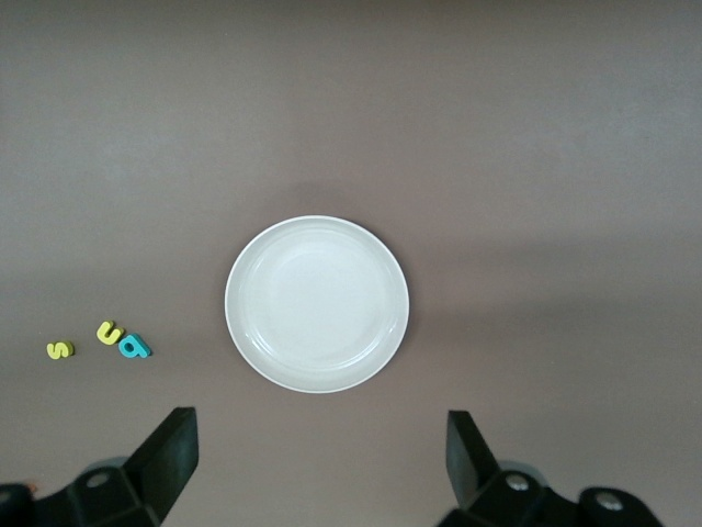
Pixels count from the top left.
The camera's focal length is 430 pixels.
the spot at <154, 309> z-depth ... 19.2 in
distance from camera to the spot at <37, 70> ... 17.4 in
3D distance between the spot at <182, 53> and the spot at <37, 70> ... 6.1 in
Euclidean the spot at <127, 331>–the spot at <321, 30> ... 15.6 in
